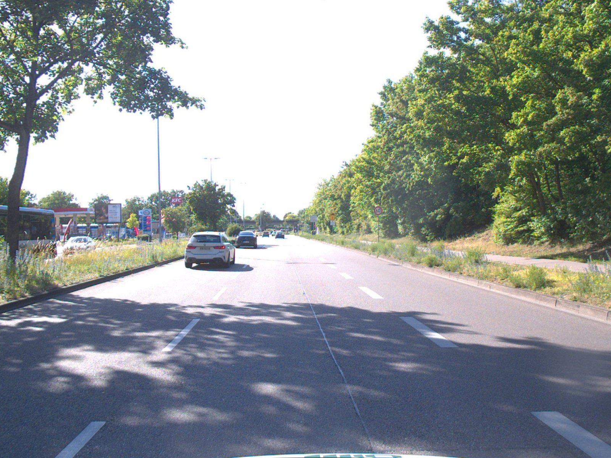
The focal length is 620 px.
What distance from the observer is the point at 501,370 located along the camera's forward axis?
22.3ft

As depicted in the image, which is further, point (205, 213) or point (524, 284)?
point (205, 213)

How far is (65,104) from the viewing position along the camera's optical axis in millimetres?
17960

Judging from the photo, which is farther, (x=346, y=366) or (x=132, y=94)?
(x=132, y=94)

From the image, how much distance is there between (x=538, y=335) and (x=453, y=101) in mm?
18829

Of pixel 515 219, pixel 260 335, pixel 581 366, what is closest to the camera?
pixel 581 366

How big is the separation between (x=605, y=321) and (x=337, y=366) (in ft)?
18.8

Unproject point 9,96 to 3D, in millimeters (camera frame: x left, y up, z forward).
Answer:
(8056, 3430, 16957)

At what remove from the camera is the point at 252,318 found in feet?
35.5

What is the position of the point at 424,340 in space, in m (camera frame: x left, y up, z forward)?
(-1.67, -1.49, 8.59)

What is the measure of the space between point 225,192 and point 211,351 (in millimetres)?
64192

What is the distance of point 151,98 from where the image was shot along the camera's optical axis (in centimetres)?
1868

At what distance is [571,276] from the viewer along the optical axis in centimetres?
1455

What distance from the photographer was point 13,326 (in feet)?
33.1

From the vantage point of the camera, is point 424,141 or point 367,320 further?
point 424,141

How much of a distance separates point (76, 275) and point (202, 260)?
23.6ft

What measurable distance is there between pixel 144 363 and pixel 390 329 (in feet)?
13.1

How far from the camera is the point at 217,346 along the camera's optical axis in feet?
27.0

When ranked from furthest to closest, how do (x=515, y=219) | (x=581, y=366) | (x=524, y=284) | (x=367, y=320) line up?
(x=515, y=219) > (x=524, y=284) > (x=367, y=320) > (x=581, y=366)

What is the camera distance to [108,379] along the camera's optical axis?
21.3ft

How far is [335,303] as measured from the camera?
1313 centimetres

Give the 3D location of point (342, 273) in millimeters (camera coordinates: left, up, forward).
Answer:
(-1315, -1528, 21938)

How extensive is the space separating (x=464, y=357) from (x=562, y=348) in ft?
5.15
